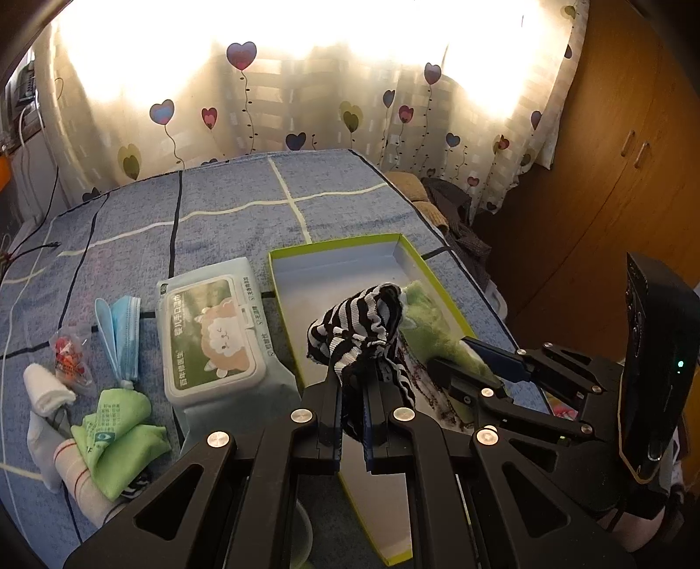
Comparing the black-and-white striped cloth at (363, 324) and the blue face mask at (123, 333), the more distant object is the blue face mask.
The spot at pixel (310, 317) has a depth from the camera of 246 mm.
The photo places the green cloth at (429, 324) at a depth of 160 mm.
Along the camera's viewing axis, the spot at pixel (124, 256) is 253 mm out.
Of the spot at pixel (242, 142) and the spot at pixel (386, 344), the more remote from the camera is the spot at pixel (242, 142).
